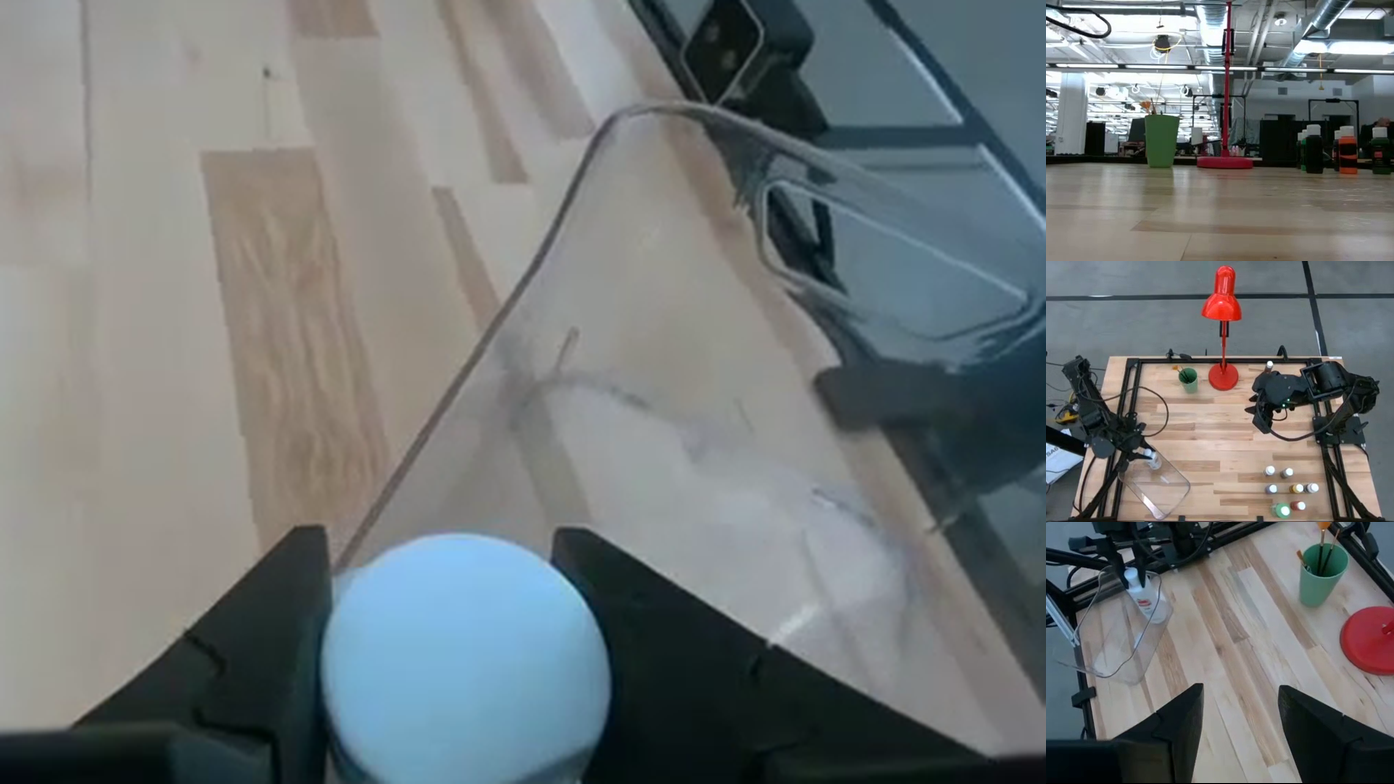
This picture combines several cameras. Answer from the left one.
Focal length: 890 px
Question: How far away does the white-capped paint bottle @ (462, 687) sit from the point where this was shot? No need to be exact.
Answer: 8 centimeters

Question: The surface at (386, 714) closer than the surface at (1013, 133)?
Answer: yes

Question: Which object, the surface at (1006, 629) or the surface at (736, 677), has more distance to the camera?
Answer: the surface at (1006, 629)

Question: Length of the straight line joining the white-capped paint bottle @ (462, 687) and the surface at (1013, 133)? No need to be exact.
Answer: 236 centimeters

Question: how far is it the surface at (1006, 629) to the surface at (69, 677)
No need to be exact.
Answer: 29 centimeters

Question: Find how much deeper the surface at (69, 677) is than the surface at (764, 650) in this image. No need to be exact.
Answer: 14 centimeters

